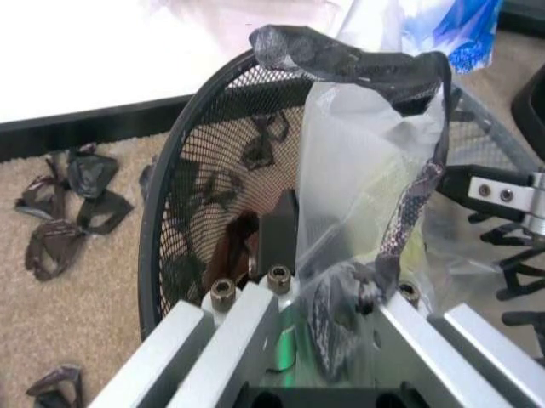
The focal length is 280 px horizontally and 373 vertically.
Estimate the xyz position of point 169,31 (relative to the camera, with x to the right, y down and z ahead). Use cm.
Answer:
(-13.1, -16.8, 35.3)

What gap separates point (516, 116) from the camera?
625mm

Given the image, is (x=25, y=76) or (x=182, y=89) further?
(x=182, y=89)

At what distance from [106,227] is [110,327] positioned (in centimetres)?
10.4

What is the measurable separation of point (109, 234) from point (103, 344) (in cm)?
10.9

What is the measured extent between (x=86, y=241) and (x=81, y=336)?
92mm

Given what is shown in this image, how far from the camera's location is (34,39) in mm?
307

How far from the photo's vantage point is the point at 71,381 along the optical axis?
0.299m

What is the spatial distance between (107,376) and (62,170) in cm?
23.3

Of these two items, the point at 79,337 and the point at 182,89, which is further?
the point at 182,89

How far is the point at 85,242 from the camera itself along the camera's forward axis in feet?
1.187

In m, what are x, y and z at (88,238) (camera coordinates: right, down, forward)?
(-0.242, 0.032, 0.365)

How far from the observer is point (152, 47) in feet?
1.174

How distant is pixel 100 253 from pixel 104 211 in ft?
0.158

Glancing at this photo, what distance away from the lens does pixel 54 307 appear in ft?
1.072

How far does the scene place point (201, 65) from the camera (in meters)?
0.400

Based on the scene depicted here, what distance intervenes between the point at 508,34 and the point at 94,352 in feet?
3.656

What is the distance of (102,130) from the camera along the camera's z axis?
40.6 cm

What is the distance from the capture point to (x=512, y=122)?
0.623 m

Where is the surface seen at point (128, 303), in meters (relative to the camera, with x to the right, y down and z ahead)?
(-0.177, 0.089, 0.341)
